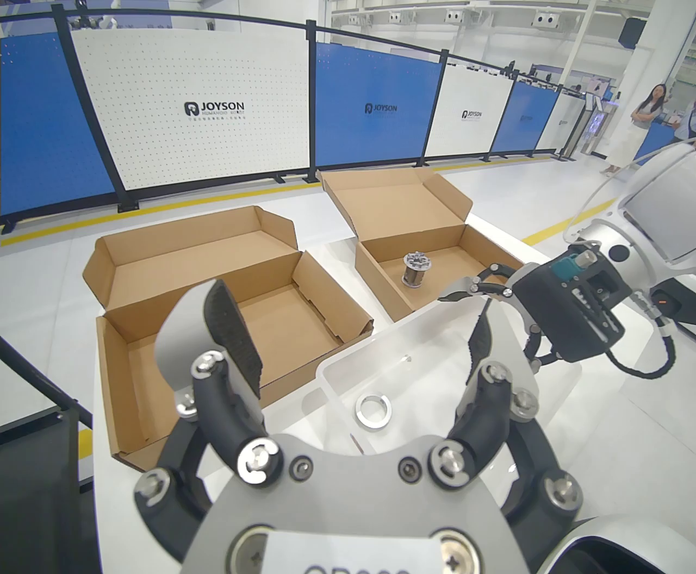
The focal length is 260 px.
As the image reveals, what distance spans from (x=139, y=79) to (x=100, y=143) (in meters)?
0.457

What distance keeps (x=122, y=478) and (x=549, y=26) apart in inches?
243.14

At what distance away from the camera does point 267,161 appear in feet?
6.718

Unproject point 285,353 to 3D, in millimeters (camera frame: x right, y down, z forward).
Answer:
(-99, 102, 414)

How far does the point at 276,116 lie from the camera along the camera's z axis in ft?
6.135

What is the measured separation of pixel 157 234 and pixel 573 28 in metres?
5.992

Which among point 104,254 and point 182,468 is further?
point 104,254

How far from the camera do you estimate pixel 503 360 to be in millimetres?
89

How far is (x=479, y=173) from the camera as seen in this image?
2.862 m

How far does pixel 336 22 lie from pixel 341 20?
98mm

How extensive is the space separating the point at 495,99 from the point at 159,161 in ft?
10.409

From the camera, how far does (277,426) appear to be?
333 mm

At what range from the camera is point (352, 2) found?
4.030 m

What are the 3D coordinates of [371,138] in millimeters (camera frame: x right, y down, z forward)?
(208, -1311, 2232)

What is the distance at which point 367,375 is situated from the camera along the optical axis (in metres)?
0.393

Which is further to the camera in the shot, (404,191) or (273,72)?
(273,72)

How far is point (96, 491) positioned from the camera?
10.24 inches

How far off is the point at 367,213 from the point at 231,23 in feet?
6.005

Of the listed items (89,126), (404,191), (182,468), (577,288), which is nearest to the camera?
(182,468)

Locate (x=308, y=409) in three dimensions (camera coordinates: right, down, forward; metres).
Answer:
(-0.053, 0.165, 0.354)

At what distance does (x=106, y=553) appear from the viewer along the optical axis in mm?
224

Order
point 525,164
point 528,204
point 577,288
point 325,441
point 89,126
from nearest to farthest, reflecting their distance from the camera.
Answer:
point 577,288 < point 325,441 < point 89,126 < point 528,204 < point 525,164

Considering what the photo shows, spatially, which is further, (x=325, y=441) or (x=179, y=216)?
(x=179, y=216)
